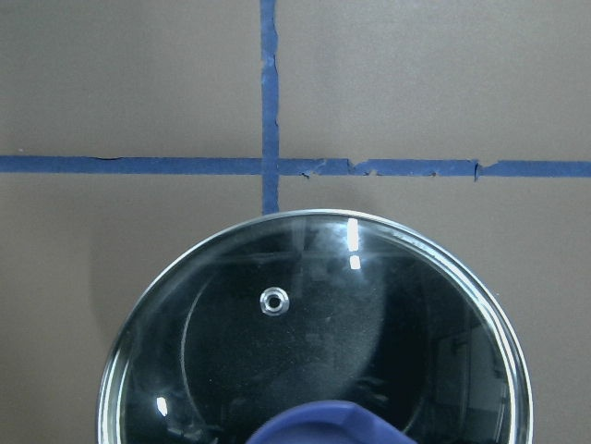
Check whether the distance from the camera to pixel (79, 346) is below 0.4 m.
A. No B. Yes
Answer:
B
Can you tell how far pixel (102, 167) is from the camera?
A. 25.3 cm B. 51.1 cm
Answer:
A
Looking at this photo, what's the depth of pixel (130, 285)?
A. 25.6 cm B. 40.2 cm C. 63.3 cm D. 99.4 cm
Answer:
A
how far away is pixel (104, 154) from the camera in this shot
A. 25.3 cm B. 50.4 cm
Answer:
A
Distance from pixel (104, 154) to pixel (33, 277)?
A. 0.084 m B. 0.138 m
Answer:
A
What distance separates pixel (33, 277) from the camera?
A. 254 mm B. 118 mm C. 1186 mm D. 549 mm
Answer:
A
